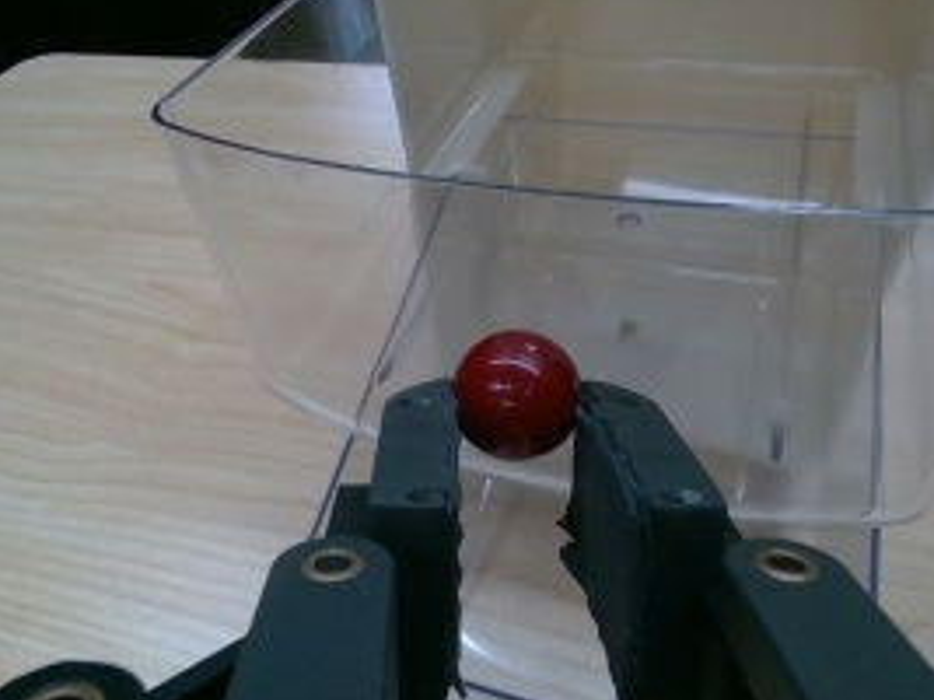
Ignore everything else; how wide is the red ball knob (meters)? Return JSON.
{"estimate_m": 0.017}
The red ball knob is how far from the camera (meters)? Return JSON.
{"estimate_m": 0.101}
